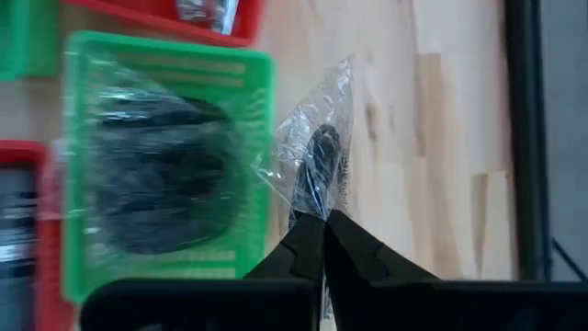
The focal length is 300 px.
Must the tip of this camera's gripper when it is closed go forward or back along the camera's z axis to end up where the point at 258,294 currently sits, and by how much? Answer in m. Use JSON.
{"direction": "back", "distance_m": 0.074}

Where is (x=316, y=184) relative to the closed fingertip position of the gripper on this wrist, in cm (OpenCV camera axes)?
(-0.2, -1.2, 0.5)

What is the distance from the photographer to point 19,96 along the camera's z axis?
8.09 inches

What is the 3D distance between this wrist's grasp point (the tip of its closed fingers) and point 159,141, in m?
0.113

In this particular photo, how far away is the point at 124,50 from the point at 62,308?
158mm

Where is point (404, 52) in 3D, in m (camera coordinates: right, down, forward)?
(0.097, -0.101, 0.262)

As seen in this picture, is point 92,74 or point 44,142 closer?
point 92,74

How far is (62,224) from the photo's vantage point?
0.559 feet

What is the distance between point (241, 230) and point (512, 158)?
10.64 inches

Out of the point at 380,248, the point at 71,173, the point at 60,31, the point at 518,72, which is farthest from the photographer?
the point at 518,72

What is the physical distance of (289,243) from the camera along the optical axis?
7.6 centimetres

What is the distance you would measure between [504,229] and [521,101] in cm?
12.6

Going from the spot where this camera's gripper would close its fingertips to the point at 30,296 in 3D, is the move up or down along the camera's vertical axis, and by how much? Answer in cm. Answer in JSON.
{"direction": "down", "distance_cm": 6.0}

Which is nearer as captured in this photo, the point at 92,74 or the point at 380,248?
the point at 380,248

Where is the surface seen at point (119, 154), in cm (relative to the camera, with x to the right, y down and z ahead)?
(-9.7, -0.7, 16.6)

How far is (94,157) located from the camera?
16.5cm

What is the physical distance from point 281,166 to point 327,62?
0.160 meters

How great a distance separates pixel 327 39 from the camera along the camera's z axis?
0.247m

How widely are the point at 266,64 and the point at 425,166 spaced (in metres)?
0.177

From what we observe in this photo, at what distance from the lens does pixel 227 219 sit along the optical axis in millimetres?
216

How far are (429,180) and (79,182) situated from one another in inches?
10.60

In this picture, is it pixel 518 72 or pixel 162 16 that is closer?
pixel 162 16

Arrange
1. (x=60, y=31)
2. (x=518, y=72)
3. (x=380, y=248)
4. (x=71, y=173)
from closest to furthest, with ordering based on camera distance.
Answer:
(x=380, y=248)
(x=71, y=173)
(x=60, y=31)
(x=518, y=72)

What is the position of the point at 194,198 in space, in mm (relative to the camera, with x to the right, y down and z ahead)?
(-65, 20, 193)

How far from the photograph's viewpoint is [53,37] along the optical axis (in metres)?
0.201

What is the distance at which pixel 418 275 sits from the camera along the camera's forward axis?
6.0 centimetres

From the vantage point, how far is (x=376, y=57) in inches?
10.12
